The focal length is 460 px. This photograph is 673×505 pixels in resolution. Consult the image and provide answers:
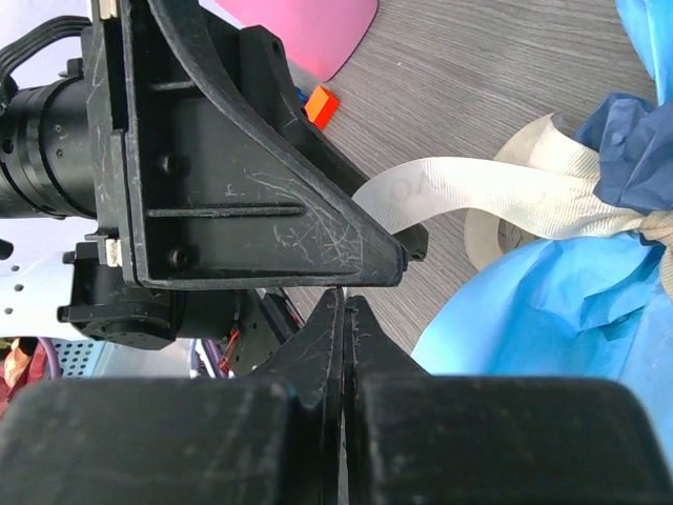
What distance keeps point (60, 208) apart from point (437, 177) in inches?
6.08

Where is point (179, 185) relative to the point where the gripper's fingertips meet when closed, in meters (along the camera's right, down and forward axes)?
(-0.054, -0.039, 0.000)

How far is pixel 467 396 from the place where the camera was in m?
0.03

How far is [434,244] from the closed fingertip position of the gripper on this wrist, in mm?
166

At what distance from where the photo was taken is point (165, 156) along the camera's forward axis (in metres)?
0.14

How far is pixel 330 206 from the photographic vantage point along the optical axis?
13.8cm

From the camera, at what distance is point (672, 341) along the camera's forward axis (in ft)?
0.42

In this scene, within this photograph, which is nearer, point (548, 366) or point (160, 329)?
point (548, 366)

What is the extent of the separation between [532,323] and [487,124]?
6.20 inches

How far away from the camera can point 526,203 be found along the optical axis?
15.6cm

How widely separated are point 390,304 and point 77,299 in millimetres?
238

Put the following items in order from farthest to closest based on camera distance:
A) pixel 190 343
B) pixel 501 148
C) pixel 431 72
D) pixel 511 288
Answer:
pixel 190 343, pixel 431 72, pixel 501 148, pixel 511 288

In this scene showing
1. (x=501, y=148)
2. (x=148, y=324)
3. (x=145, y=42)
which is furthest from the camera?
(x=148, y=324)

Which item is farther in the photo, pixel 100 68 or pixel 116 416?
pixel 100 68

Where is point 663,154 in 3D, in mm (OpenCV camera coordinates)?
(84, -25, 113)

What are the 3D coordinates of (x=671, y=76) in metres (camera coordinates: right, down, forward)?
(0.116, -0.061, 0.151)

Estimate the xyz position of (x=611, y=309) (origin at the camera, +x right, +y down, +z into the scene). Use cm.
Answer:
(10.0, 2.1, 16.0)

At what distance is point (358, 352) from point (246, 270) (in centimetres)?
6.4

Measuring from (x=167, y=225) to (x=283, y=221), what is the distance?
3.8cm

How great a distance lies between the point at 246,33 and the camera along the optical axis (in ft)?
0.62

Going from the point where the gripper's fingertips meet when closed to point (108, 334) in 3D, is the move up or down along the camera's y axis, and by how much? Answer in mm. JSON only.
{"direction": "down", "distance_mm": 45}

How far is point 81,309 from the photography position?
1.135 ft

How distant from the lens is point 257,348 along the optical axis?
1.376ft

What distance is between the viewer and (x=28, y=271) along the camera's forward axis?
1.173ft

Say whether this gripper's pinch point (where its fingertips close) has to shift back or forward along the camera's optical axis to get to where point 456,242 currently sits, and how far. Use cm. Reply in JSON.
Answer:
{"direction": "forward", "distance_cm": 14.0}

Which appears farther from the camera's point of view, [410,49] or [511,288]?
[410,49]

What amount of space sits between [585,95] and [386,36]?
0.621 feet
